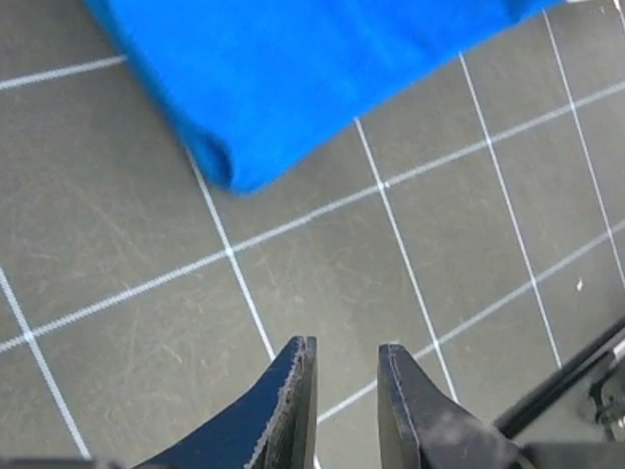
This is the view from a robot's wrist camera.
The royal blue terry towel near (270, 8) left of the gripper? Yes.
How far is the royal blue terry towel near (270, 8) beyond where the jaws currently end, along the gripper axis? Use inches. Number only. 9.4
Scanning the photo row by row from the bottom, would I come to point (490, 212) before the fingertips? No.
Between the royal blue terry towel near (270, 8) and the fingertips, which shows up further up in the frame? The royal blue terry towel near (270, 8).
